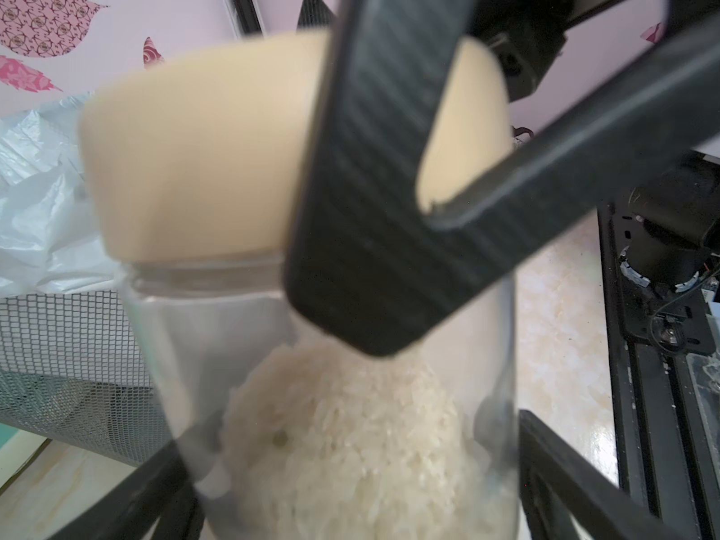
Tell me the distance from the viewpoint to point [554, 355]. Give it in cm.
33.0 cm

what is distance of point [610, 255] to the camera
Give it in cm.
40.2 cm

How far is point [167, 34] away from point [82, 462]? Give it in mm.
688 mm

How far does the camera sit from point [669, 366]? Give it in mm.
307 mm

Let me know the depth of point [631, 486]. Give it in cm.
24.8 cm

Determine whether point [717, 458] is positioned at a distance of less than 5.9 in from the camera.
nope

